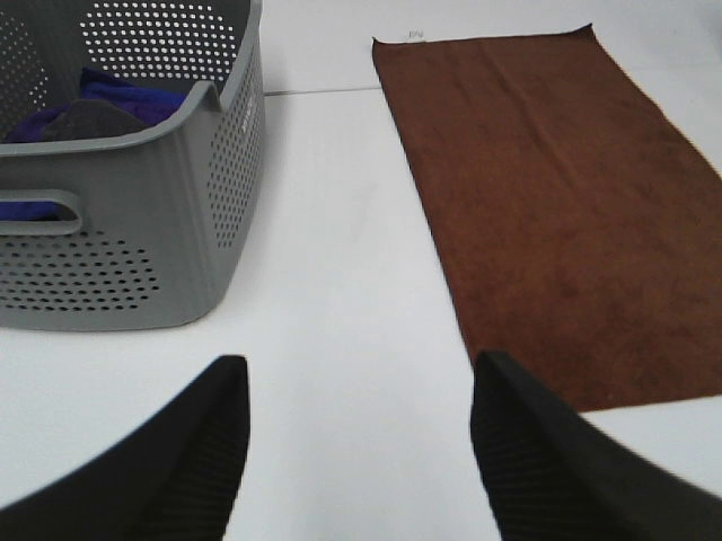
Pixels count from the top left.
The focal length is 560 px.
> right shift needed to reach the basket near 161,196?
no
